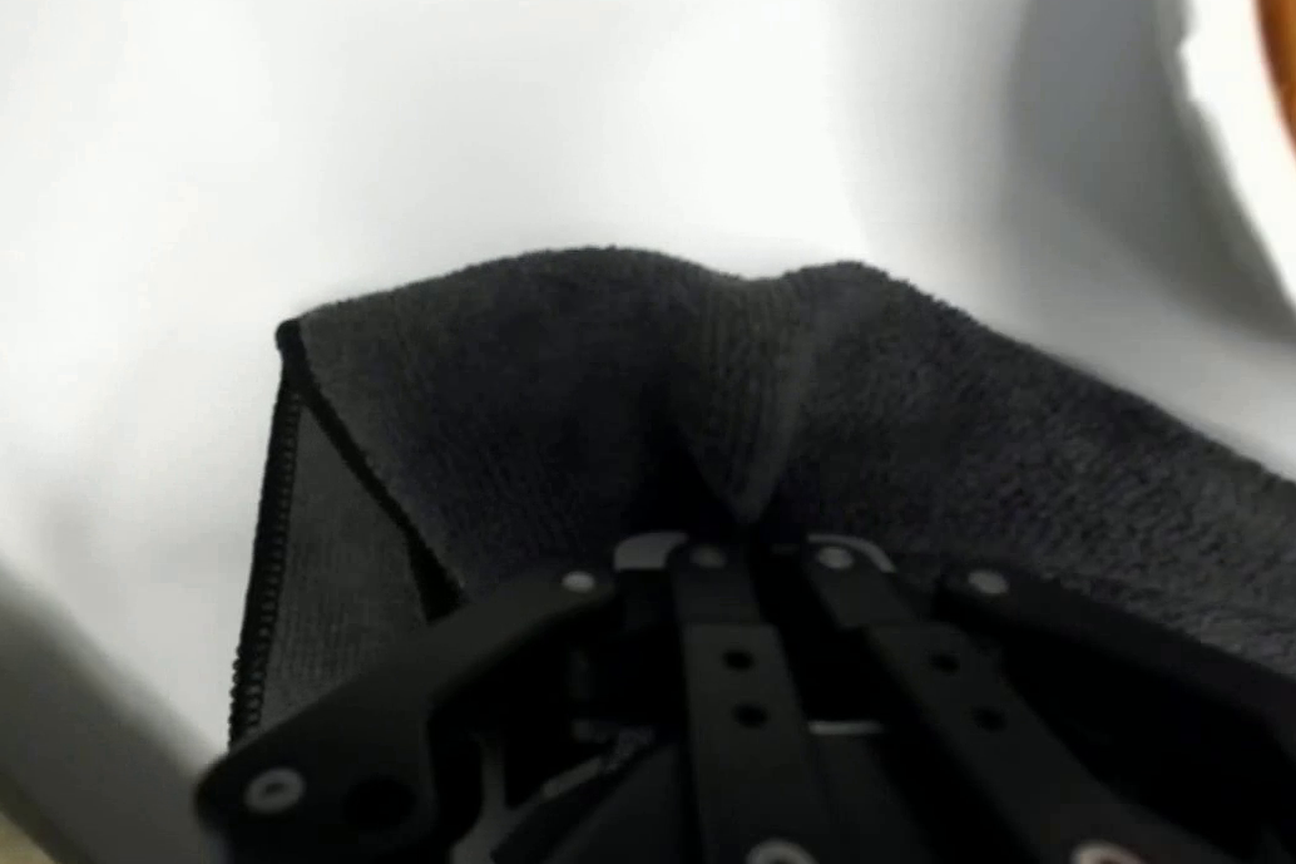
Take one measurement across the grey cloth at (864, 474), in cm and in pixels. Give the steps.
True span ~ 17.0 cm
Opposite edges: (265, 497), (1247, 460)
Span in the image = sqrt((1247 - 265)**2 + (497 - 460)**2) = 983 px
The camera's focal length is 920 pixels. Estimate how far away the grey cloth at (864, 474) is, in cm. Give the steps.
Distance = focal length * true span / span in the image = 920 * 17.0 / 983 = 15.9 cm
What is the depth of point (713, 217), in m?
0.175
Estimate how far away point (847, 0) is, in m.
0.170
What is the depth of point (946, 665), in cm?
9.7
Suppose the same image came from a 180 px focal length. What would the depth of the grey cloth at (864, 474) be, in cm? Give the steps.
Distance = focal length * true span / span in the image = 180 * 17.0 / 983 = 3.1 cm
